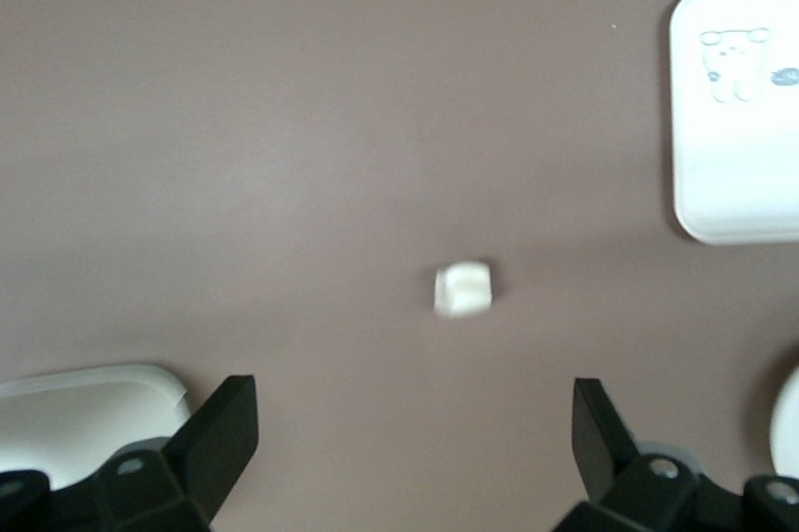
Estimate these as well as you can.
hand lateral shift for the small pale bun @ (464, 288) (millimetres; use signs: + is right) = +24
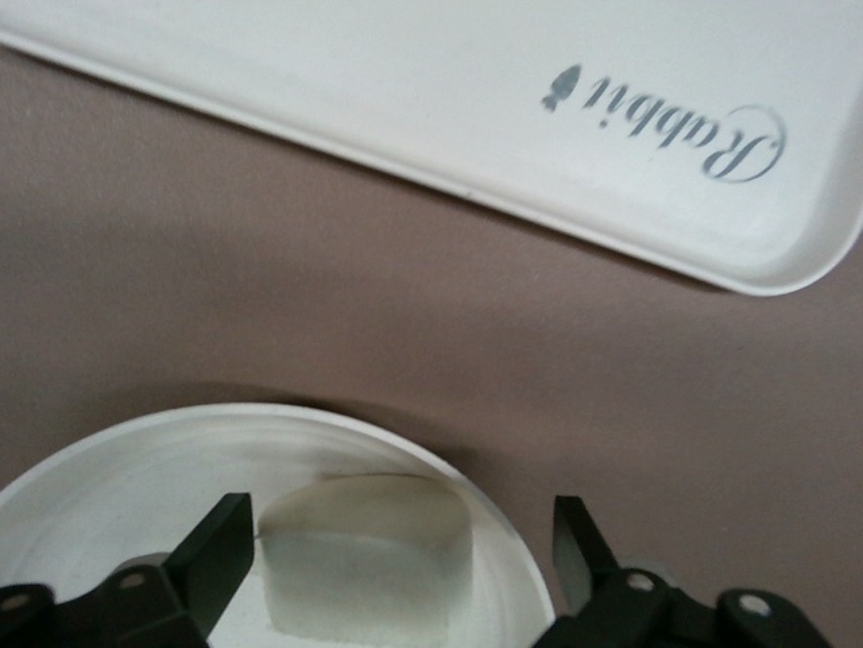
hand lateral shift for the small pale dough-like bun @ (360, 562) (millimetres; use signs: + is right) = -10
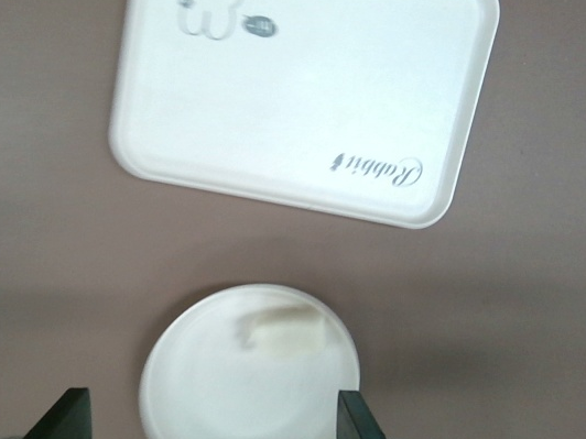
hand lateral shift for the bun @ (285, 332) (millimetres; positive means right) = +52
